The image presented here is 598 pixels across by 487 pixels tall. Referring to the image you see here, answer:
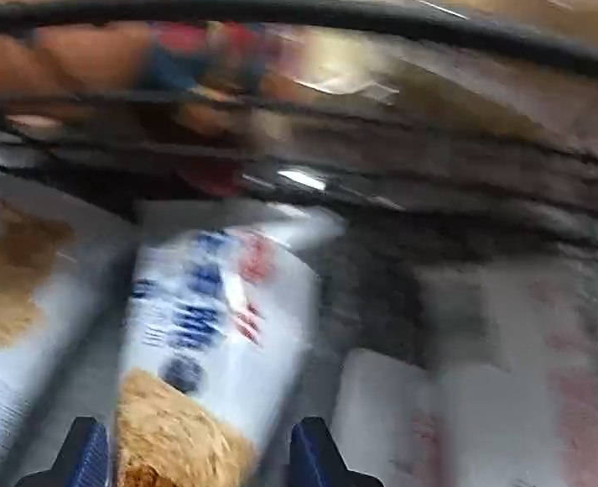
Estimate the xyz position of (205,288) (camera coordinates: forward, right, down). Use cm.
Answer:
(12.4, -2.3, 1.1)

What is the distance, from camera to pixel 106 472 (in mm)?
103

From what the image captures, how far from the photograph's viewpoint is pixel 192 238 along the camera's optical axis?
13.3 centimetres

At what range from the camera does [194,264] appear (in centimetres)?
12.8

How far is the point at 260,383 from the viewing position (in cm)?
11.9

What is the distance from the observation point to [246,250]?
0.13 meters

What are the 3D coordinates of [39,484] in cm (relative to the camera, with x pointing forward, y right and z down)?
(7.9, -4.7, 4.5)

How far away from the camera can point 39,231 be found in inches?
5.24

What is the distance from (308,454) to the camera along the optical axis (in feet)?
0.34

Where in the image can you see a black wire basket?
(282, 10)

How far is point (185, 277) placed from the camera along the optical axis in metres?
0.13
